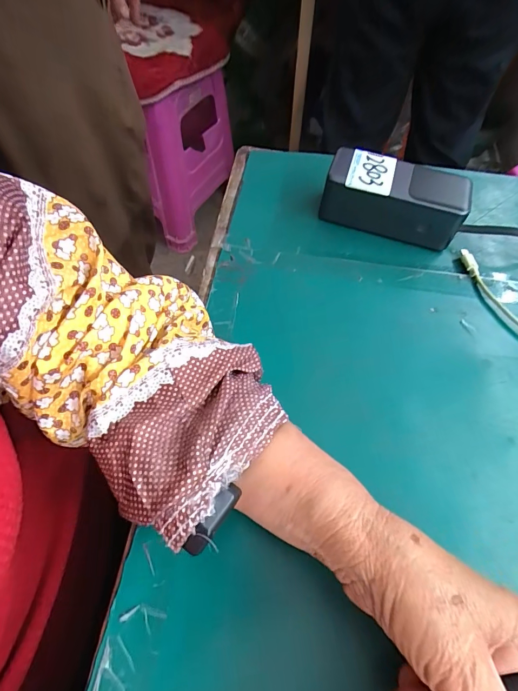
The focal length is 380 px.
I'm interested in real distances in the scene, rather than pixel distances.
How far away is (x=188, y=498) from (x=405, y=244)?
313 mm

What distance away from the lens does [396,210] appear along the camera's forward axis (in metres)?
0.344

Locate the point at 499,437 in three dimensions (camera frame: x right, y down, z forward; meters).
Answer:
(0.176, 0.067, 0.281)

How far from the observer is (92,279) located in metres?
0.190

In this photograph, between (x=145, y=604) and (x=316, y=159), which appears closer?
(x=145, y=604)

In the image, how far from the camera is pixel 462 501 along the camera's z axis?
258 millimetres

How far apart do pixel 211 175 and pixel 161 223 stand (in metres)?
0.206

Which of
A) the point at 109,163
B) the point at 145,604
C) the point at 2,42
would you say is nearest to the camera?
the point at 145,604

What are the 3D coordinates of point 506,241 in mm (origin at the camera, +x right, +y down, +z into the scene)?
(251, -105, 387)

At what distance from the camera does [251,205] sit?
1.284 feet

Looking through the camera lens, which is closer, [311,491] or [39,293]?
[39,293]

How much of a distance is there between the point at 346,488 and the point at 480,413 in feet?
0.512

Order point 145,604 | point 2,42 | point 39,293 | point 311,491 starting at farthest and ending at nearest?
point 2,42
point 145,604
point 311,491
point 39,293

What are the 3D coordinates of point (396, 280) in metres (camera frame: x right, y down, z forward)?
(0.126, -0.060, 0.351)

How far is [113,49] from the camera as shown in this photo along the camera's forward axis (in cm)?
38.5

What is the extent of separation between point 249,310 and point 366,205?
147 mm

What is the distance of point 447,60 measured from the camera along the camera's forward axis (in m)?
0.750

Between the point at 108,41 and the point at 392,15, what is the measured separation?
0.600 meters

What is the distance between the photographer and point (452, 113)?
836 mm

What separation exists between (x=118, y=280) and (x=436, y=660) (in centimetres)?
23.6

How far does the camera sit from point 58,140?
451 mm

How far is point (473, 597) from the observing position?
0.542 ft

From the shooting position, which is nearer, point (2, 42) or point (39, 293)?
point (39, 293)
